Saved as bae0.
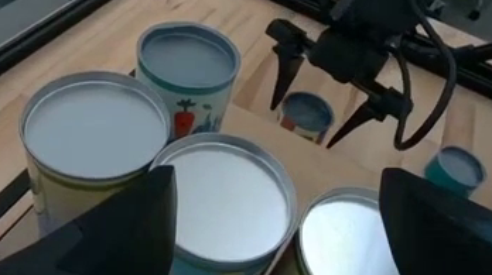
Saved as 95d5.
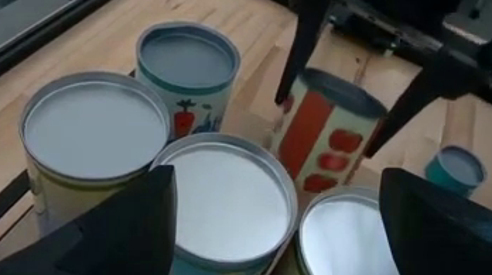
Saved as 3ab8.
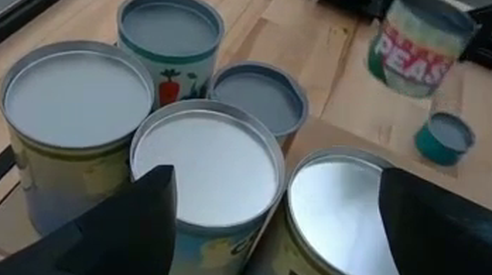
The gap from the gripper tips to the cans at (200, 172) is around 0.076 metres.
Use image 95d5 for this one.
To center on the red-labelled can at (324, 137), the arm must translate right.
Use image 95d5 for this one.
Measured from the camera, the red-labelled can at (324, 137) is 0.279 metres away.
